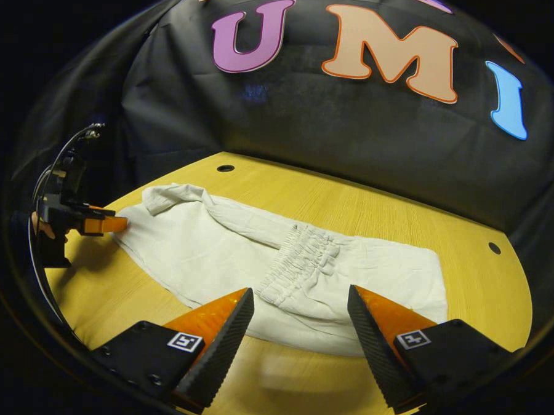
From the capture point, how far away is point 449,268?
0.266 m

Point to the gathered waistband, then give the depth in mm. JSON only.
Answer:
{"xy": [299, 257], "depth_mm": 243}

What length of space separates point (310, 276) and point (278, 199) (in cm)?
28.7

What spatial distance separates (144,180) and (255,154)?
2.311 ft

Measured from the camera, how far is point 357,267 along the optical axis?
26.5 cm

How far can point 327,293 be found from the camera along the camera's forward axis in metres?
0.220

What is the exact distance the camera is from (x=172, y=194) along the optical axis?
1.333 ft

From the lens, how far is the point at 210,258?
0.292 metres

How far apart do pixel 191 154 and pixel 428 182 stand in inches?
34.03

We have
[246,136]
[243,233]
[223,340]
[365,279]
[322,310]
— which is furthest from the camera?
[246,136]

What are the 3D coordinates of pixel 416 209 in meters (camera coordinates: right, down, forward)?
(0.400, 0.005, 0.464)

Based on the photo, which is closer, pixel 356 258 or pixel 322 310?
pixel 322 310

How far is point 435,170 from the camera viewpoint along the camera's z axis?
40.2cm

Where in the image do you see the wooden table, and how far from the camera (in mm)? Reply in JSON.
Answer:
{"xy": [373, 211], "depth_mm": 450}

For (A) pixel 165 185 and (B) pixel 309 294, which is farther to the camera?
(A) pixel 165 185

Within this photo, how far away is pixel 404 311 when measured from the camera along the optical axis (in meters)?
0.085

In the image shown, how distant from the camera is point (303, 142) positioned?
0.560m

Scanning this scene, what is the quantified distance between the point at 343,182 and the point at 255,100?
40.5cm

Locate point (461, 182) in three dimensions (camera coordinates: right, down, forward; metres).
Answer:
(0.520, -0.084, 0.371)
